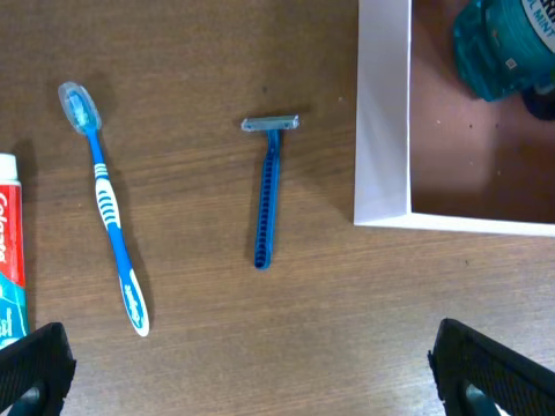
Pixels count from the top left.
### distance camera the spot at pixel x=429, y=314
I need it in centimeters. A rough figure will do.
29 centimeters

### Under 57 centimeters from the camera, the spot at pixel x=84, y=191? Answer yes or no.
yes

### Checking: how far is the spot at pixel x=421, y=307 from my camera right now, in centimeters? A rough figure will do.
29 centimeters

### Give an estimate of the distance between the spot at pixel x=84, y=191 and the spot at pixel x=201, y=209. I need it in centimeters. A rough figure will do.
9 centimeters

### What is the direct line distance between the spot at pixel x=537, y=359 and the spot at pixel x=429, y=314, in centimeters? A rough figure will do.
9 centimeters

### How far away from the viewer does the spot at pixel x=248, y=131 sit, in centimeters? A rough figure will do.
29 centimeters

### What's the depth of the spot at pixel x=537, y=359 in this frame, in centimeters? A rough figure will do.
30 centimeters

